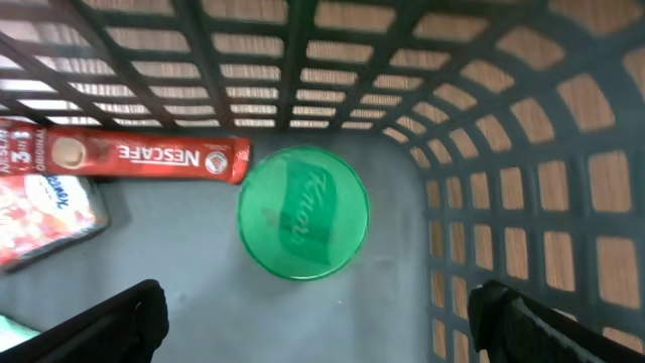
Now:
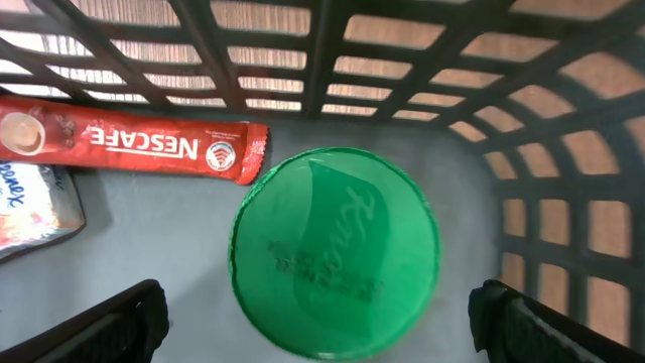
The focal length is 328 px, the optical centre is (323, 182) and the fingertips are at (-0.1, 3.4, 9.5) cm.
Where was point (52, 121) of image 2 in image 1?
[91, 142]
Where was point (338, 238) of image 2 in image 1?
[305, 203]
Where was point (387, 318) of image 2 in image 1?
[339, 252]
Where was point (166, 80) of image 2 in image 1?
[178, 109]
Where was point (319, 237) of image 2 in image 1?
[293, 204]
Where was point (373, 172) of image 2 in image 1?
[325, 161]
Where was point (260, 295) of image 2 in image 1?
[258, 242]
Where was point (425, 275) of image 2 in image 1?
[362, 225]
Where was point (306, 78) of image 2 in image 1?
[278, 103]
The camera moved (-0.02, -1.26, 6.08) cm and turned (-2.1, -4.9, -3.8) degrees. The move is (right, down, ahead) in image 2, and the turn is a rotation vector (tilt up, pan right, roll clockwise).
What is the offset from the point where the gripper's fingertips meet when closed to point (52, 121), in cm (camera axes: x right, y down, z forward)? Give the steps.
Match in image 1: (91, 142)
Lens distortion: small
Corrected for the turn = (91, 142) rotated by (2.1, 4.9, 3.8) degrees = (133, 119)
Shift in x = 133 - 52 = 81 px
Pixels from centre = 133 - 323 = -190 px
Depth = (focal length × move right - pixels from centre × move ahead) / shift = (328 × (-0.02) - (-190) × 6.08) / 81 = (-6.56 - (-1155.2)) / 81 = 1148.64 / 81 = 14.2 cm
Right of the camera ≈ -11.9 cm
Down from the camera ≈ -2.7 cm
From the fingertips = (right, down, depth) - fingertips = (-11.9, -2.7, 14.2) - (-0.1, 3.4, 9.5) = (-11.8, -6.1, 4.7) cm
Between the fingers? no
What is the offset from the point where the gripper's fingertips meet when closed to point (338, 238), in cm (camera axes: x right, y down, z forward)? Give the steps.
Match in image 1: (305, 203)
Lens distortion: small
Corrected for the turn = (305, 203) rotated by (2.1, 4.9, 3.8) degrees = (332, 191)
Shift in y = 191 - 238 = -47 px
Pixels from centre = 191 - 182 = 9 px
Depth = (focal length × move down - pixels from centre × move ahead) / shift = (328 × (-1.26) - 9 × 6.08) / (-47) = (-413.28 - 54.72) / (-47) = -468 / (-47) = 10.0 cm
Right of the camera = (x - centre x) × depth / focal length = (338 - 323) × 10.0 / 328 = 0.5 cm
Down from the camera = (y - centre y) × depth / focal length = (238 - 182) × 10.0 / 328 = 1.7 cm
From the fingertips = (right, down, depth) - fingertips = (0.5, 1.7, 10.0) - (-0.1, 3.4, 9.5) = (0.6, -1.7, 0.5) cm
Between the fingers? maybe
